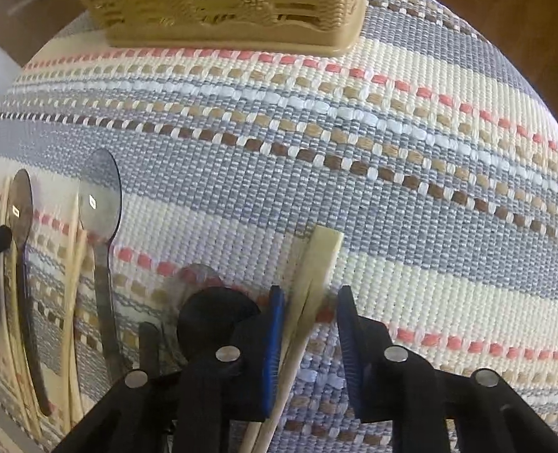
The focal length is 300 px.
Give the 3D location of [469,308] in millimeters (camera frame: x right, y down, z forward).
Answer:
(88, 39, 117)

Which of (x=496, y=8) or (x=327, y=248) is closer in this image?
(x=327, y=248)

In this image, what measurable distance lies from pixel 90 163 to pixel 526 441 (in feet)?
0.719

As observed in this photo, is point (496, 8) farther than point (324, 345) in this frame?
Yes

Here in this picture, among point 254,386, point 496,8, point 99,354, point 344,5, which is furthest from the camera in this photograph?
point 496,8

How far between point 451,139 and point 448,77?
0.042 metres

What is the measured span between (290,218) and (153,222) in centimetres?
6.7

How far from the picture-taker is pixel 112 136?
0.496 feet

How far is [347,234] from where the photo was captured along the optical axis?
0.421ft

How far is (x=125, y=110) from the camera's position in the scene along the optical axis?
0.503ft

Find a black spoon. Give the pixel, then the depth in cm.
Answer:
(214, 313), 12.5 cm

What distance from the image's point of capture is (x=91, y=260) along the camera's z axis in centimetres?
13.9

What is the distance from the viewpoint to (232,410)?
6.8 centimetres

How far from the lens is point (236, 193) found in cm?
13.7

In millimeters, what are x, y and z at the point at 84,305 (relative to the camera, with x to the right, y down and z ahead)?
(-107, 42, 135)

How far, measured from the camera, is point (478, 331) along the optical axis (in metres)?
0.114

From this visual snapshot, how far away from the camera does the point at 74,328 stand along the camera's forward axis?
0.439 ft
